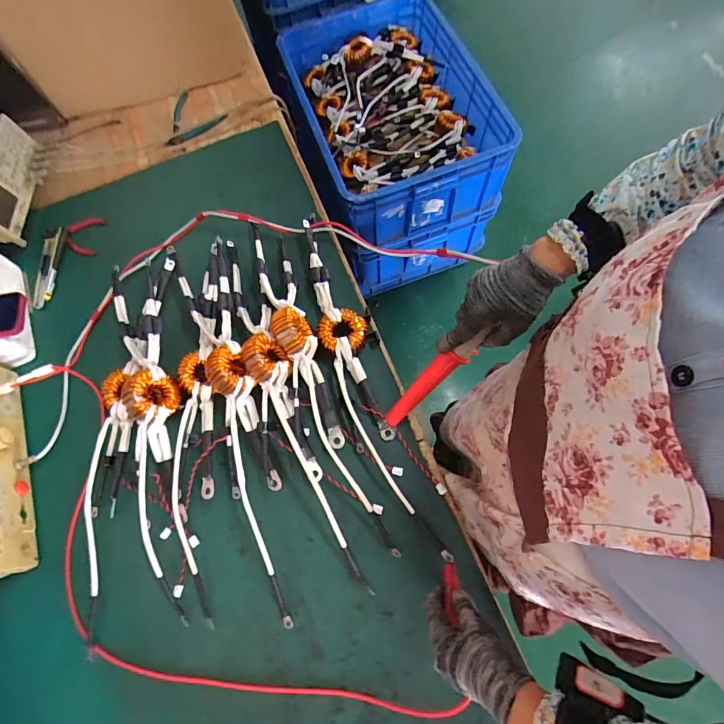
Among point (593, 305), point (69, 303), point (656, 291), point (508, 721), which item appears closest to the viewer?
point (656, 291)

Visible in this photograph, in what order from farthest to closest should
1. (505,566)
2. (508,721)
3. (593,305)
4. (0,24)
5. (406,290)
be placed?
(406,290)
(0,24)
(505,566)
(508,721)
(593,305)

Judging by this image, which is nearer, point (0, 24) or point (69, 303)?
point (69, 303)

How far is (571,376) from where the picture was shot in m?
0.28

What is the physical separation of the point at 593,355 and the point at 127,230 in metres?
0.87

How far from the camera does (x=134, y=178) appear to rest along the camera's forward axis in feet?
2.64

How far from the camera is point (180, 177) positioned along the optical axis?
0.81 metres

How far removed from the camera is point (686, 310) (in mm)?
219

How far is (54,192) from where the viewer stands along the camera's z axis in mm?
839

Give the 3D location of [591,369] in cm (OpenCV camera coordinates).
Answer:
(14.3, 0.5, 25.6)

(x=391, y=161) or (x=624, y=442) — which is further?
(x=391, y=161)

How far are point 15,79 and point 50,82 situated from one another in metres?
0.41

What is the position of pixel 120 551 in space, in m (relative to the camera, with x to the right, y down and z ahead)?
(-0.347, 0.272, 0.568)

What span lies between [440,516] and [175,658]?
1.305ft

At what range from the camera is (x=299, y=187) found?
2.794 ft

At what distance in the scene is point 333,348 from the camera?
2.061ft

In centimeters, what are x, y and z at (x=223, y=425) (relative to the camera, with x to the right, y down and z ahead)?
(-20.7, 9.4, 59.7)

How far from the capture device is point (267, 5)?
1.31 m

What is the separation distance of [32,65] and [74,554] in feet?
4.03

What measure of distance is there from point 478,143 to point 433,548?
1000 millimetres

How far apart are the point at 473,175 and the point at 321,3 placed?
86.9cm

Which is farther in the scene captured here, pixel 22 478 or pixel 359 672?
pixel 22 478

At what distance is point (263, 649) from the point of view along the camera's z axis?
1.709 ft
